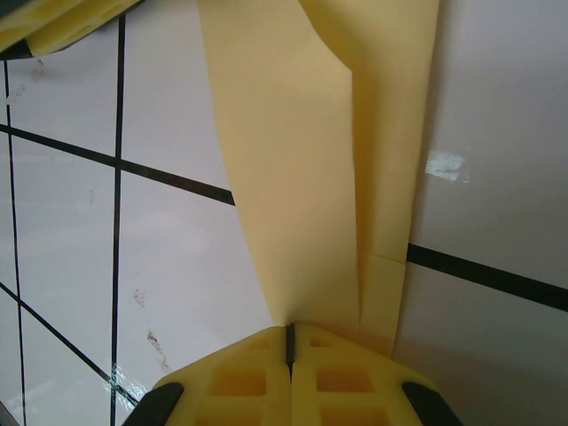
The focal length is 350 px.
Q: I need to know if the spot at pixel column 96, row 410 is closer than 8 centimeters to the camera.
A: no
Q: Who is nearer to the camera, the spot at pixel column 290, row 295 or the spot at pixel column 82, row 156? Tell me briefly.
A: The spot at pixel column 290, row 295.
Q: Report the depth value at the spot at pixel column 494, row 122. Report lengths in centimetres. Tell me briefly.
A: Looks like 6.5 centimeters.
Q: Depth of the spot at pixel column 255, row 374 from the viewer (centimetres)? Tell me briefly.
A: Maybe 7.2 centimeters.
